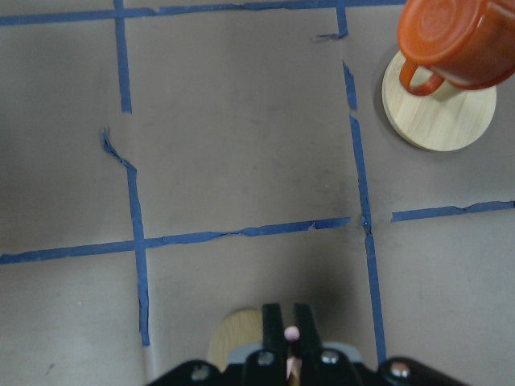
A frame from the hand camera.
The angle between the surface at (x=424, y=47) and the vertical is 33°.
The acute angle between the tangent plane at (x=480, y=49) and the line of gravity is 39°.
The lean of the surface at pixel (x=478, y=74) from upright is 18°.
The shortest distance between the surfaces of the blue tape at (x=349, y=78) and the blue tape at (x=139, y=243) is 23.3 cm.
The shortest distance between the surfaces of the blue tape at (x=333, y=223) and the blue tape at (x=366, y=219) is 1.2 cm.
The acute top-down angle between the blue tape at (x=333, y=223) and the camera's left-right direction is 6°.
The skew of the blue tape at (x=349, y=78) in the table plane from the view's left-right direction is 84°.
